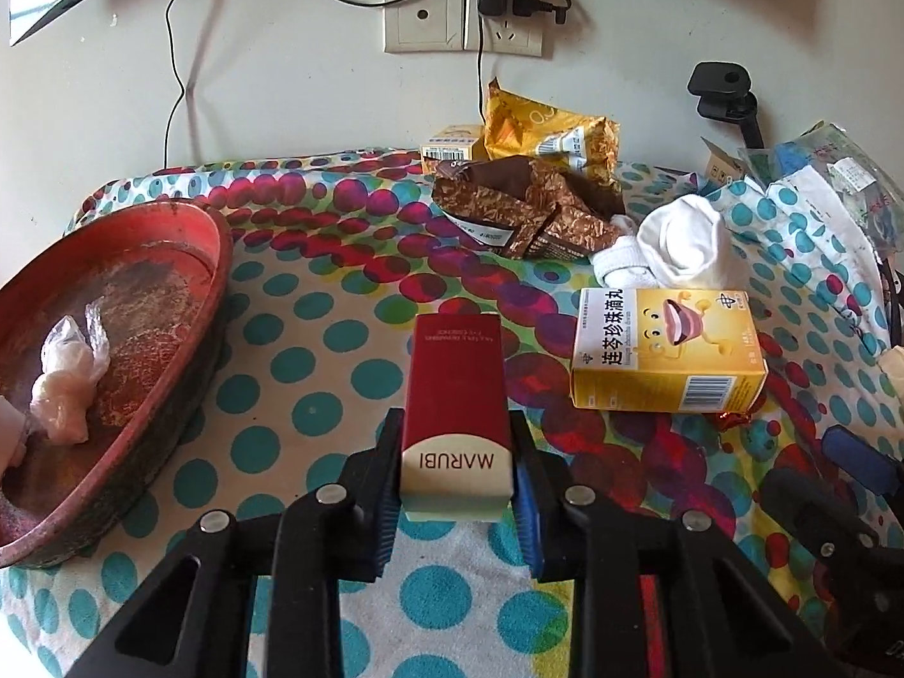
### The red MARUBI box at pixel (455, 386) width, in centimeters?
around 2.8 centimeters

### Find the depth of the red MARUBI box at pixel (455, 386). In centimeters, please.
around 10.8 centimeters

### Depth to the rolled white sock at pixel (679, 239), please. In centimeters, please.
around 17.2 centimeters

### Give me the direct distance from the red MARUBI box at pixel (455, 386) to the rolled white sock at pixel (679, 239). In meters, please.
around 0.142 meters

